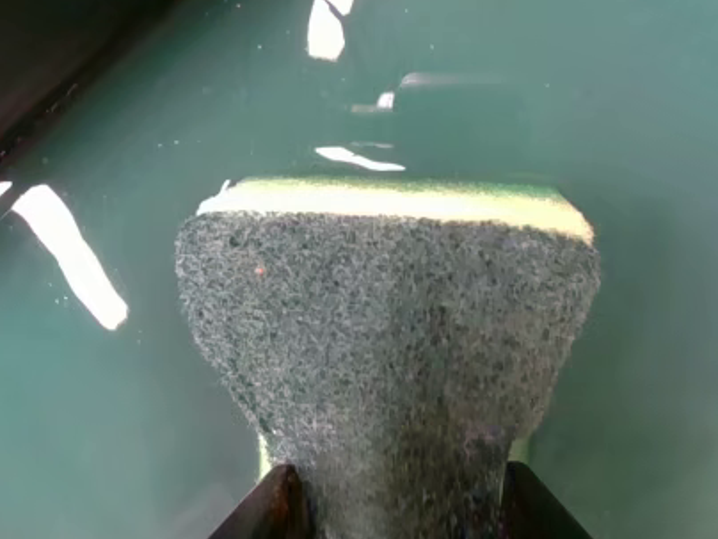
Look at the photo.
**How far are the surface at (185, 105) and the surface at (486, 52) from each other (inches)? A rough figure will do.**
It's about 2 inches.

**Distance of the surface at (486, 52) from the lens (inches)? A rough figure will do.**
The camera is 4 inches from the surface at (486, 52).

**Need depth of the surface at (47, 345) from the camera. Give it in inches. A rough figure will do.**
The depth is 5 inches.

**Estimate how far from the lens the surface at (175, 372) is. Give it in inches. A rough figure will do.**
The surface at (175, 372) sits about 5 inches away.

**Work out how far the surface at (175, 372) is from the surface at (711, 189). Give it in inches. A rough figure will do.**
My estimate is 4 inches.

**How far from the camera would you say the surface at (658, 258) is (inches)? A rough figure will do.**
4 inches from the camera.

